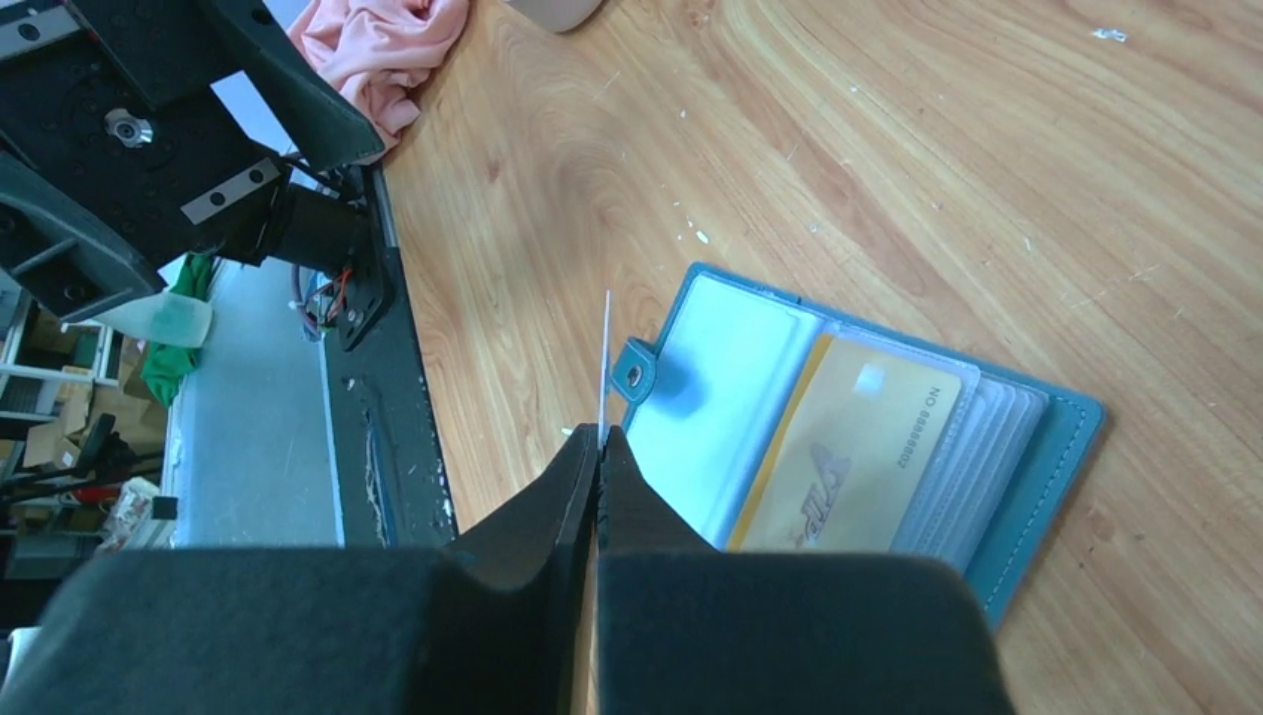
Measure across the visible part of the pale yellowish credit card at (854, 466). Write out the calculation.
Real span ≈ 4.8 cm
Edge pixels: (776, 433), (913, 492)
Apparent span = sqrt((913 - 776)^2 + (492 - 433)^2) = 149 px
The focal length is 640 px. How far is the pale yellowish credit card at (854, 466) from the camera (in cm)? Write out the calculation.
Depth = focal length * real span / apparent span = 640 * 4.8 / 149 = 20.6 cm
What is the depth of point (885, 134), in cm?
23.4
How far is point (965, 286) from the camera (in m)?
0.203
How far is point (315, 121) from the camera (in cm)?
26.4
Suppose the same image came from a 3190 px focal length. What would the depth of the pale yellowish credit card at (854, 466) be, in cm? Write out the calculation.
Depth = focal length * real span / apparent span = 3190 * 4.8 / 149 = 102.8 cm
